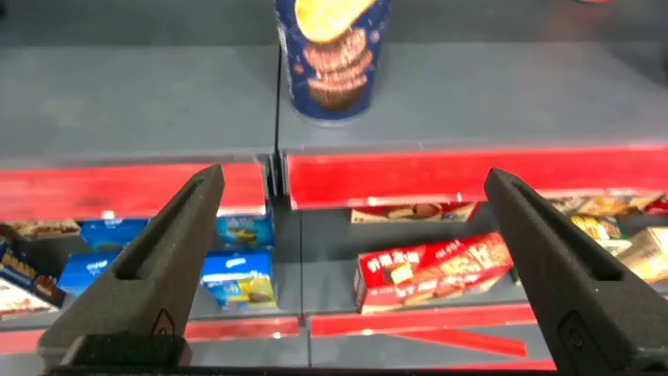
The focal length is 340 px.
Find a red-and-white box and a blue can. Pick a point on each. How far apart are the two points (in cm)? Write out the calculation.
Red-and-white box: at (407, 276), depth ~ 50.8 cm
Blue can: at (330, 30), depth ~ 22.8 cm
Difference in the image plane ~ 26.4 cm
Depth difference = 50.8 - 22.8 = 28.0 cm
Straight-line distance = sqrt(difference in the image plane**2 + depth difference**2) = sqrt(26.4**2 + 28.0**2) = 38.5 cm
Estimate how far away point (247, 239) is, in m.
0.600
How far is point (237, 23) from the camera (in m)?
0.365
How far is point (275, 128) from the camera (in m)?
0.276
